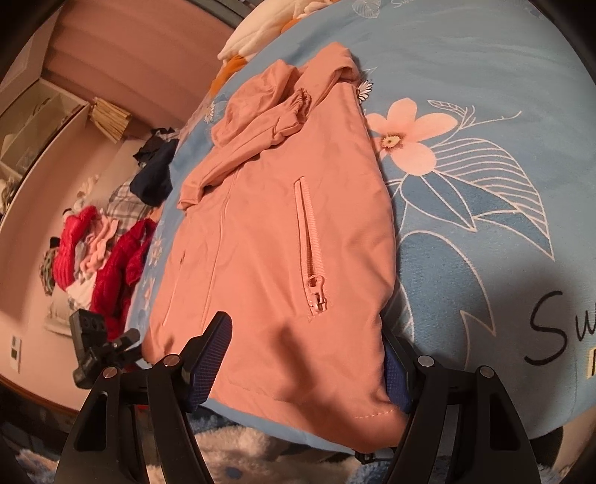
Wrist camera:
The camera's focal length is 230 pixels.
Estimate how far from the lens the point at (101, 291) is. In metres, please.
About 0.519m.
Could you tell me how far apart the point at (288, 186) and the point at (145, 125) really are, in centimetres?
About 166.1cm.
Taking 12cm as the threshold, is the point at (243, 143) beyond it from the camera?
Yes.
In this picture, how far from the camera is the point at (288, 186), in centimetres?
About 17.2cm.
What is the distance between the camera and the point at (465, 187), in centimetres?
About 8.1cm.
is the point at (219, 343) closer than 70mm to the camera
No.
